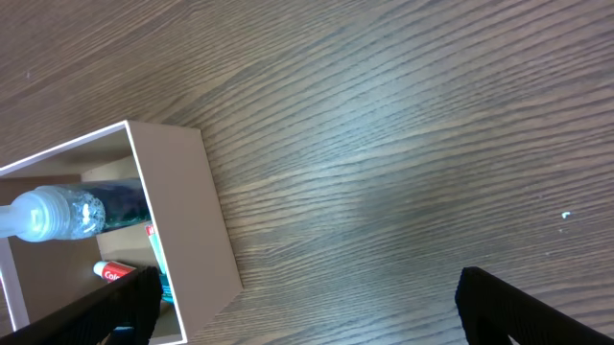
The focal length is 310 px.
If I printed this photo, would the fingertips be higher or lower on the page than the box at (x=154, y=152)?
lower

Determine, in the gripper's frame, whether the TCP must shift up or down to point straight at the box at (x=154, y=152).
down

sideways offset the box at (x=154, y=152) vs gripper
13.1 cm to the left

